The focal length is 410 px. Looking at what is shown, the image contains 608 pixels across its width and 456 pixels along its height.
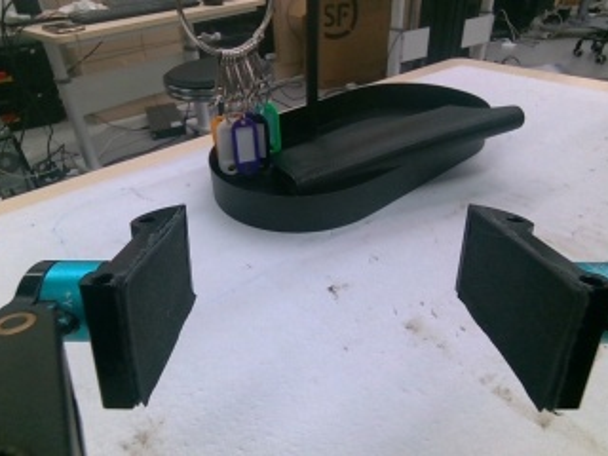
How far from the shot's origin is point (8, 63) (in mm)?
2116

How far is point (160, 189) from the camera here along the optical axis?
363 mm

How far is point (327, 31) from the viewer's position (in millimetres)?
2461

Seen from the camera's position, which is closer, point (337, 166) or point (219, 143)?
point (337, 166)

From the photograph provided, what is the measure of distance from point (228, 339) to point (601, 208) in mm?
283

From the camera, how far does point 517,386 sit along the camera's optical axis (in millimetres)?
192

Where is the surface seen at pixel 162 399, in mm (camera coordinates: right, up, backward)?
(-67, -82, -192)

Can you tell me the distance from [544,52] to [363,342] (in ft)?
11.852

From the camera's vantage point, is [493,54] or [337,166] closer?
[337,166]

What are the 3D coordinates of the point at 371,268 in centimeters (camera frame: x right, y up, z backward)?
(4.2, -2.6, -26.3)

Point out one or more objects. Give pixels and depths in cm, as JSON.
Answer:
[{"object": "folded black cloth", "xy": [399, 141], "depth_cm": 30.7}, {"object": "black oval tray", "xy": [342, 204], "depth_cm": 29.1}]

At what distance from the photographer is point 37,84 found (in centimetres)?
220.8

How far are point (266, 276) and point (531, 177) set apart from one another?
0.243m

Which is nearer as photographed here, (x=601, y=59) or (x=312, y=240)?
(x=312, y=240)

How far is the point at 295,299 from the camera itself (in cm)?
24.4

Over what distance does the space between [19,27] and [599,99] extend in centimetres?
153.0

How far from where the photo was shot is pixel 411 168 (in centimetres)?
32.3

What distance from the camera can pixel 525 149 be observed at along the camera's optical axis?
394 mm
